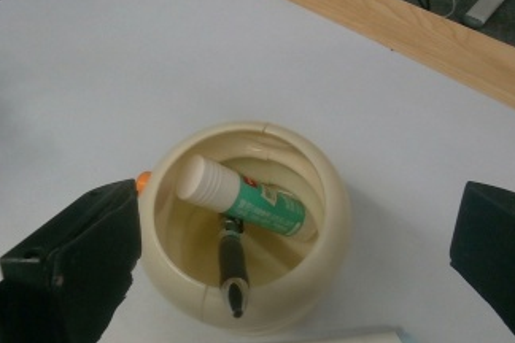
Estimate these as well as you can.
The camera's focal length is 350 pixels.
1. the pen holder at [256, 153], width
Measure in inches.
about 3.8 inches
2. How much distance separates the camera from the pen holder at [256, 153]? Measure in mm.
about 201 millimetres
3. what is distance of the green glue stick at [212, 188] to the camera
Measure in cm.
about 18.0 centimetres
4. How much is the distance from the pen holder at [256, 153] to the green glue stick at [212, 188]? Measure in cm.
about 3.7 centimetres
